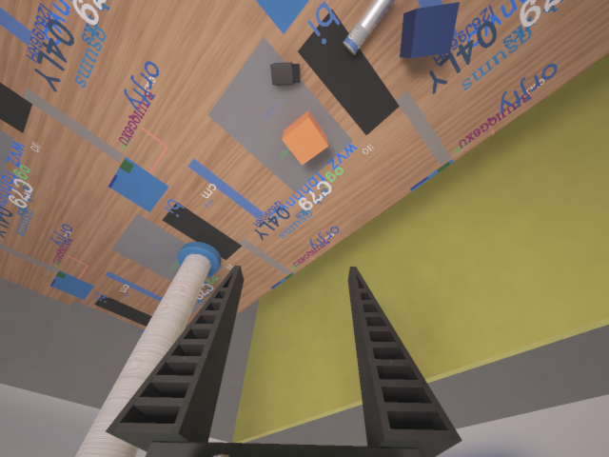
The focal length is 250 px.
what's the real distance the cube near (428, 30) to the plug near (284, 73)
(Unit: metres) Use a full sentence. The 3D distance between the cube near (428, 30) and the plug near (284, 73) comes to 0.178 m.
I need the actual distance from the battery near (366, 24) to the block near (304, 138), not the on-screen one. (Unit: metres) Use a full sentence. Between the battery near (366, 24) and the block near (304, 138), the distance is 0.150 m.
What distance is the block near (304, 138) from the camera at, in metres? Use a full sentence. From the viewpoint of this photo, the block near (304, 138) is 0.351 m away.
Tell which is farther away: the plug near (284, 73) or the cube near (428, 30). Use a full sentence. From the camera's viewpoint, the farther of the plug near (284, 73) and the cube near (428, 30) is the plug.
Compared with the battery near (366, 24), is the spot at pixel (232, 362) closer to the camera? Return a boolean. false
